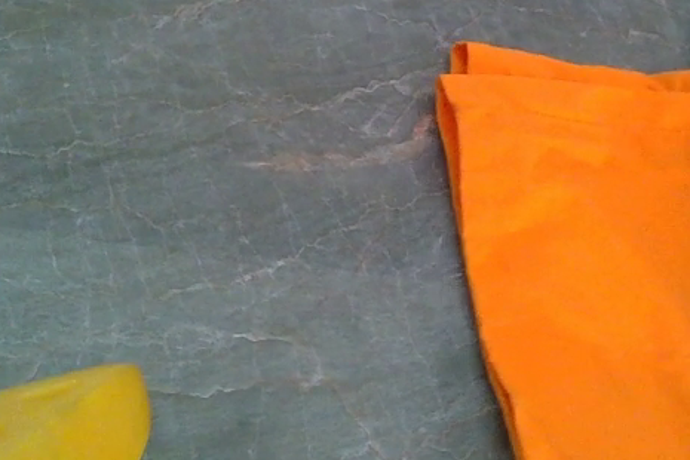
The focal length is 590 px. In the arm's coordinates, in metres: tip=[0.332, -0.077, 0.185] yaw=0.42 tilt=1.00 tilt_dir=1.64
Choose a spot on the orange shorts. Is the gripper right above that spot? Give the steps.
Orange shorts: pixel (658, 223)
Spot straight below the gripper: (233, 417)
Offset right in the picture ≈ 0.246 m
Offset up in the picture ≈ 0.118 m
Picture right, in the arm's axes = (cos(yaw), sin(yaw)) = (cos(0.42), sin(0.42)) = (0.913, 0.408)
Picture up, in the arm's axes = (-sin(yaw), cos(yaw)) = (-0.408, 0.913)
Move = offset right × picture right + offset up × picture up = 0.246 × (0.913, 0.408) + 0.118 × (-0.408, 0.913) = (0.176, 0.208) m
New position = tip + move = (0.332, -0.077) + (0.176, 0.208) = (0.508, 0.131) m
Distance to move = √(0.176² + 0.208²) = 0.272 m
Lined up (within 0.02 m)? 0.272 ≥ 0.02, so no
